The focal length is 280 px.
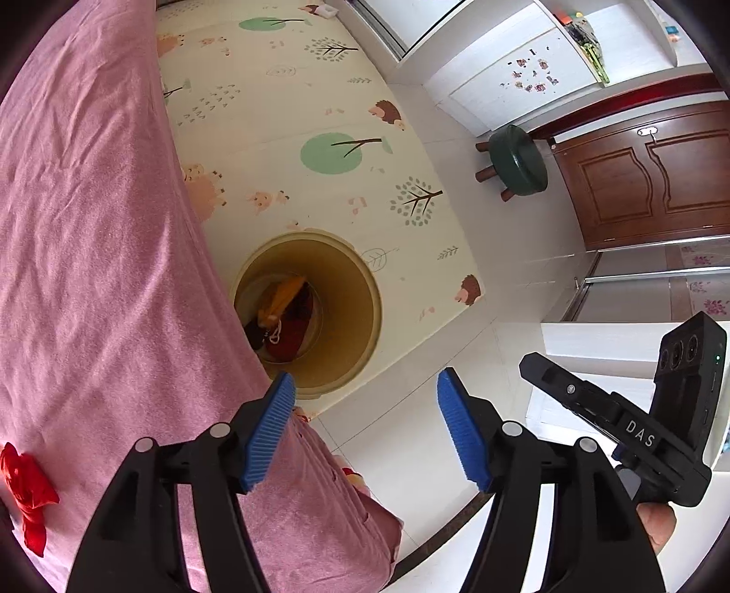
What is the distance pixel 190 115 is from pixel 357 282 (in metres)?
0.722

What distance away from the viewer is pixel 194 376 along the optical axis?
174 mm

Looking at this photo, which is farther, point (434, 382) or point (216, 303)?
point (434, 382)

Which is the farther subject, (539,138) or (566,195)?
(566,195)

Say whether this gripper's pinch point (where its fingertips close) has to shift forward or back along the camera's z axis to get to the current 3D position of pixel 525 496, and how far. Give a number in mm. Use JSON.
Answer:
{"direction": "back", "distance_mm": 81}

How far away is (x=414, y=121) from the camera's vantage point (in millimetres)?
968

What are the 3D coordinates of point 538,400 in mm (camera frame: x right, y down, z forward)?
(917, 510, 1231)

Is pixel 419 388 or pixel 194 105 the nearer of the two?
pixel 194 105

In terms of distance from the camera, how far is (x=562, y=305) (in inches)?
54.22

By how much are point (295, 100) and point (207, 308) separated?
0.865 m

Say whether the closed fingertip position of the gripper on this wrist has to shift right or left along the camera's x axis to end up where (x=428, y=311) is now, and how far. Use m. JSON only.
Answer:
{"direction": "right", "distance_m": 0.211}

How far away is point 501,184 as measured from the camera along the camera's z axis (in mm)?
1212

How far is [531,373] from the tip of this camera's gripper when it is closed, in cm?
10.5

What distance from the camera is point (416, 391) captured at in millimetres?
918

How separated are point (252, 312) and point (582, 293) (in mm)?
1788

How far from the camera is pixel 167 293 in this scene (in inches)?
6.59

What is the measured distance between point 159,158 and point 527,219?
5.284 feet

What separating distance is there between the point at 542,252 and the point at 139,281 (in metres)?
1.737

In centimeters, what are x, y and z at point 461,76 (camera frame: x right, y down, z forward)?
(40.4, -96.2, 84.0)

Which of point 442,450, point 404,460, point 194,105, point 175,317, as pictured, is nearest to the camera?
point 175,317

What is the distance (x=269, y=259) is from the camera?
54.8 cm

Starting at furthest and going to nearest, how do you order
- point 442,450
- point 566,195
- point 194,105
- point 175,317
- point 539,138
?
1. point 566,195
2. point 539,138
3. point 442,450
4. point 194,105
5. point 175,317

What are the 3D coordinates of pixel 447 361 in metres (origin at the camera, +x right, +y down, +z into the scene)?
(0.298, 0.207, 0.987)

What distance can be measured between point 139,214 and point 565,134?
8.167ft

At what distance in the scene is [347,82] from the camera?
814 millimetres

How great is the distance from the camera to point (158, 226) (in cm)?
17.2

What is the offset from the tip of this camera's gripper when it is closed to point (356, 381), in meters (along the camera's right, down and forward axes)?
(-0.029, 0.188, 0.672)
